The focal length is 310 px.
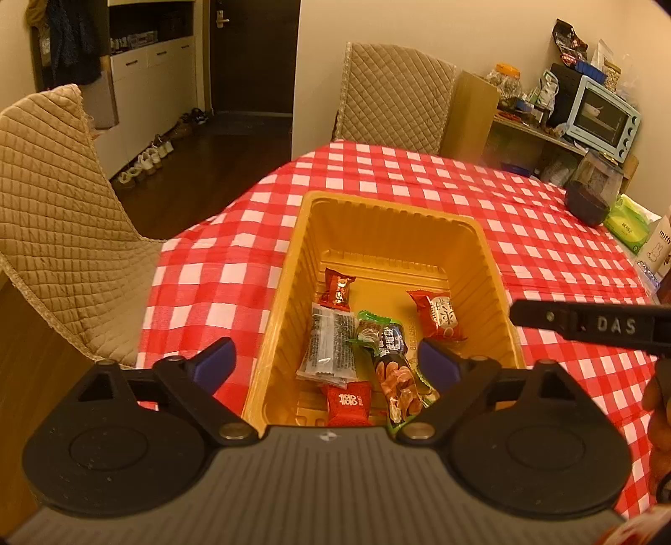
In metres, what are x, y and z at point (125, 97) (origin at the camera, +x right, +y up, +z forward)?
(-1.376, 1.138, 1.582)

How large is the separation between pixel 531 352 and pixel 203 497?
0.375 m

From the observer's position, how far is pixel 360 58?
966 mm

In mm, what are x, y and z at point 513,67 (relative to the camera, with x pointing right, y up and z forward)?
(798, 841, 959)

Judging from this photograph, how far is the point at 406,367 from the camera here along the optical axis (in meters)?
0.245

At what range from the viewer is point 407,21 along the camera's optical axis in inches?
39.59

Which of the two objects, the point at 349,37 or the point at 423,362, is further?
the point at 349,37

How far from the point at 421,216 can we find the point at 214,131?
8.878ft

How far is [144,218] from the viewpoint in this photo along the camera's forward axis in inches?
62.86

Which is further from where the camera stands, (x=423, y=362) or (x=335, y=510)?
(x=423, y=362)

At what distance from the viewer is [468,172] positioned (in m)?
0.617

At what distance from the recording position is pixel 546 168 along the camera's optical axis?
1.229m

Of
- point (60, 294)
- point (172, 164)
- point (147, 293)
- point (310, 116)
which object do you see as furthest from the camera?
point (172, 164)

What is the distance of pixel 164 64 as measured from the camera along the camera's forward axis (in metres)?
1.896

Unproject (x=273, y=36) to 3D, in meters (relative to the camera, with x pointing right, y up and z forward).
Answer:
(-0.490, 2.106, 2.303)

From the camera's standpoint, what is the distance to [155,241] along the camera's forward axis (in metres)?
0.866

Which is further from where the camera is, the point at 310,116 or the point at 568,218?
the point at 310,116

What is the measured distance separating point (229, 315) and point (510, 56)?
5.121 feet

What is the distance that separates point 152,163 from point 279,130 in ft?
3.830

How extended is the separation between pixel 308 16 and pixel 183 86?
6.079 feet

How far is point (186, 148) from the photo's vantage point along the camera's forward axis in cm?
226.0

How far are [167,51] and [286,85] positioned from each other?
3.899 ft

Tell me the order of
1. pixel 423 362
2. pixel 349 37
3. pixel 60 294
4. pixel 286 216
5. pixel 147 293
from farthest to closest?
pixel 349 37
pixel 147 293
pixel 60 294
pixel 286 216
pixel 423 362
